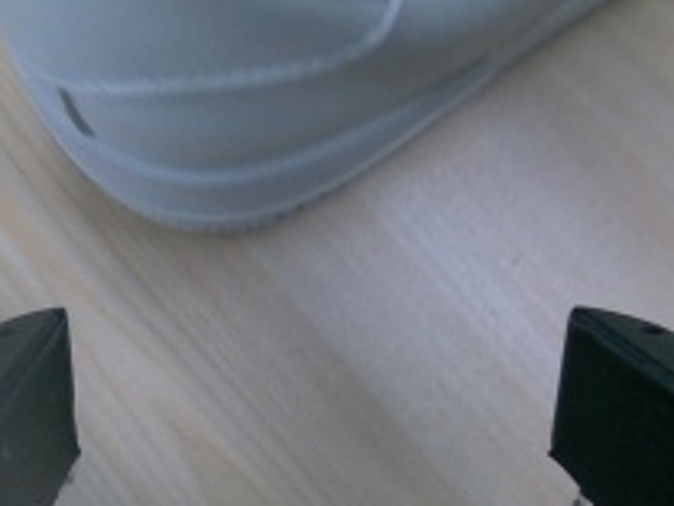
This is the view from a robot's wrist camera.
How far off is pixel 157,423 from whoever took this picture?
Answer:
0.156 m.
Tell me if pixel 477,72 is beyond 0.09 m from the camera.
Answer:
Yep.
Pixel 636,108 is how far from the camera?
Answer:
0.179 m.
Pixel 108,160 and pixel 487,98: which of them is farther from the lens?
Answer:
Pixel 487,98.
From where this photo was taken, how far away is pixel 283,491?
Answer:
0.157 m.
